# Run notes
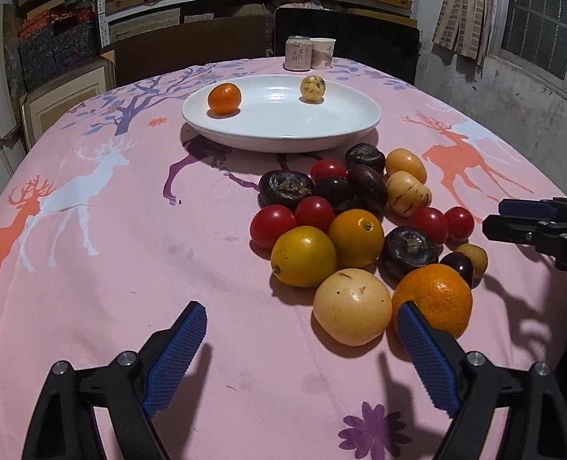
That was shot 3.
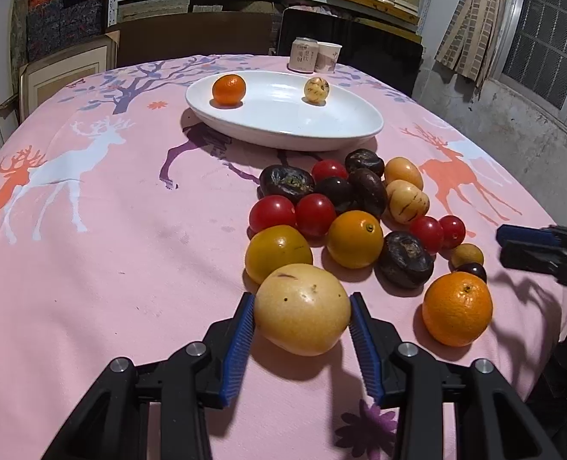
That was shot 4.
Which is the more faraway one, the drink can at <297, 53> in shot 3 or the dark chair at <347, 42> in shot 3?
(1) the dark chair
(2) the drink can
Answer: 1
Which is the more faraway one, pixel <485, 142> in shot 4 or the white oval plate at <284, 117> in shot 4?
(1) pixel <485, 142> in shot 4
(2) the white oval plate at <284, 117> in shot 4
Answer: 1
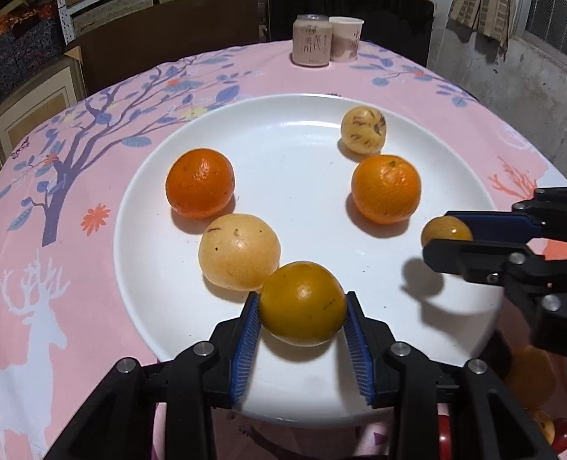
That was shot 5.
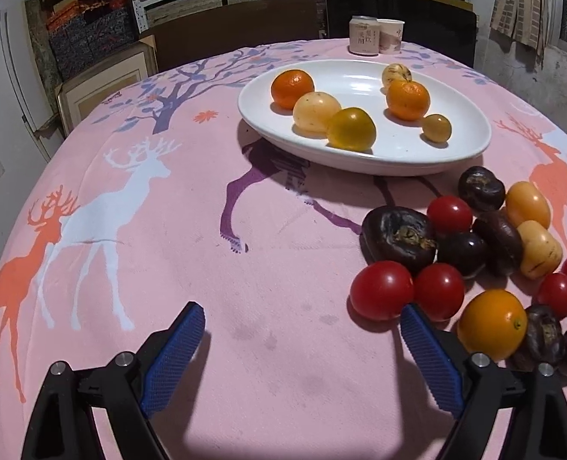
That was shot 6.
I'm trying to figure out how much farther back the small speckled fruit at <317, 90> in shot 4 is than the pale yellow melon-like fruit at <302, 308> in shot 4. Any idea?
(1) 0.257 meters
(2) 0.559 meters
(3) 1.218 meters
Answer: 1
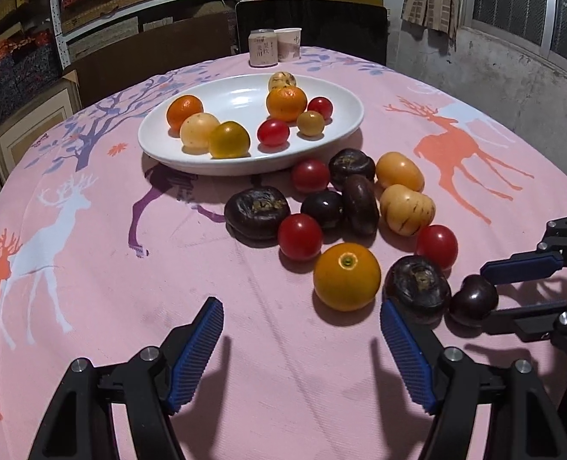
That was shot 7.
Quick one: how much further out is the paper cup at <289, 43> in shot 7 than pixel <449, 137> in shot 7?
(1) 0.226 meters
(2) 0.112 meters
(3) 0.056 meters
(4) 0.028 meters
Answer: 1
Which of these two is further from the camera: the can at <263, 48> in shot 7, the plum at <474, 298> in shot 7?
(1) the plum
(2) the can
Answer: 2
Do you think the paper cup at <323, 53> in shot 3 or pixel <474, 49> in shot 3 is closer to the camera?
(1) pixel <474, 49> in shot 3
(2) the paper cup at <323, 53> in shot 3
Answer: 2
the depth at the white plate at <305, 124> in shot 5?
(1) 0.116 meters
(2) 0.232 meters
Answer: 2
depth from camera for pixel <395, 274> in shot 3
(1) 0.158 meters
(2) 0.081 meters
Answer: 1
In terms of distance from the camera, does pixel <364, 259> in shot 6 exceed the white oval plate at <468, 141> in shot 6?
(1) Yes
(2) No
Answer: 2
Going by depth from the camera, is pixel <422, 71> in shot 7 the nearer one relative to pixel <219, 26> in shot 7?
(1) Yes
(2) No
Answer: 2
